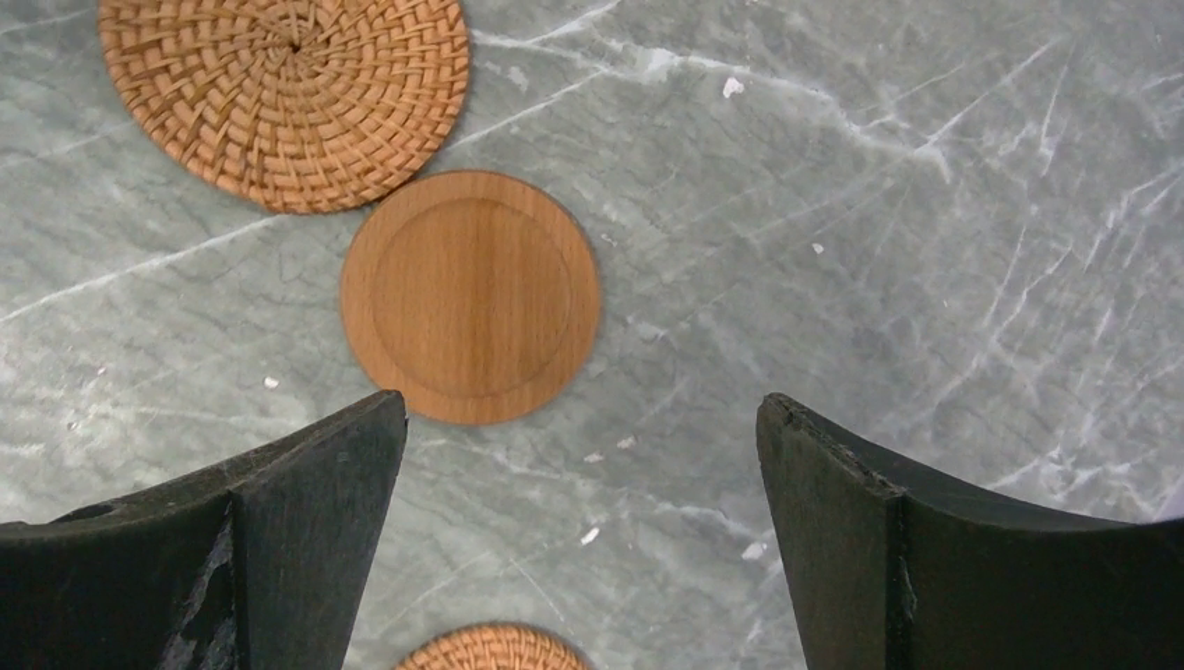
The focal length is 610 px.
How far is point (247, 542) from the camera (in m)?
0.085
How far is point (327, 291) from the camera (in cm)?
20.5
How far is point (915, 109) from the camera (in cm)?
27.0
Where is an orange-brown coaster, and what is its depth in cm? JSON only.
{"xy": [471, 285], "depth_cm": 21.6}
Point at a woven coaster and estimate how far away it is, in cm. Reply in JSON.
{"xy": [293, 94], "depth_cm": 19.3}
